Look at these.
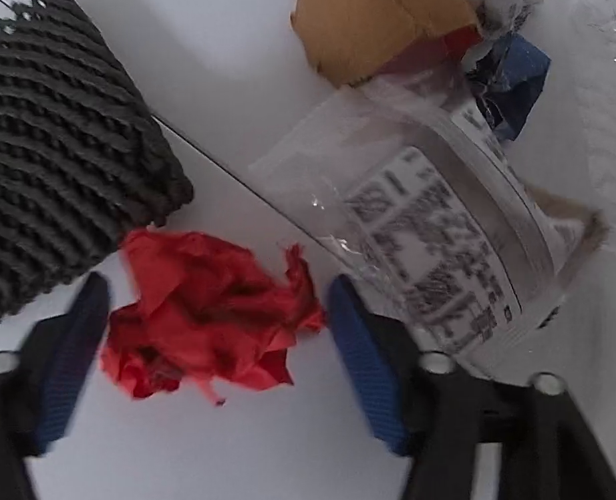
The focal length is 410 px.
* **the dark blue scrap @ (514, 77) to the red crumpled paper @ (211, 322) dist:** 12.8cm
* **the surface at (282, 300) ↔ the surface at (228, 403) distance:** 4.8cm
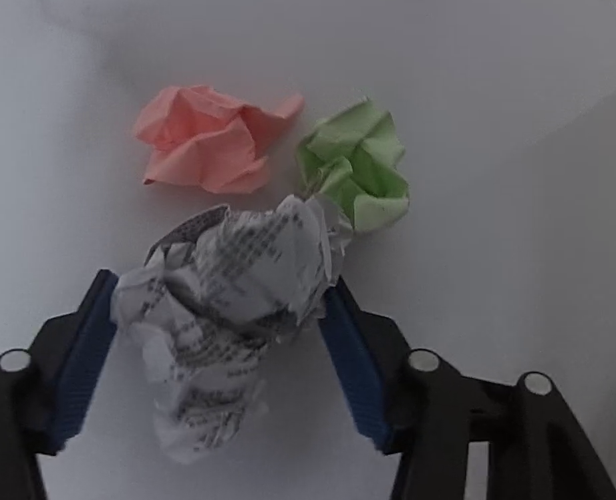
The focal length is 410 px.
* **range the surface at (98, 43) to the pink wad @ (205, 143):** 7.0cm
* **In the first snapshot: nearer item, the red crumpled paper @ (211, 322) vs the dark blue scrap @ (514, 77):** the red crumpled paper
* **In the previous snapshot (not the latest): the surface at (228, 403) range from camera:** 12.6cm
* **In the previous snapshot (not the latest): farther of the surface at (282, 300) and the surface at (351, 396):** the surface at (351, 396)
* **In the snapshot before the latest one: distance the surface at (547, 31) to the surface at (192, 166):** 20.7cm
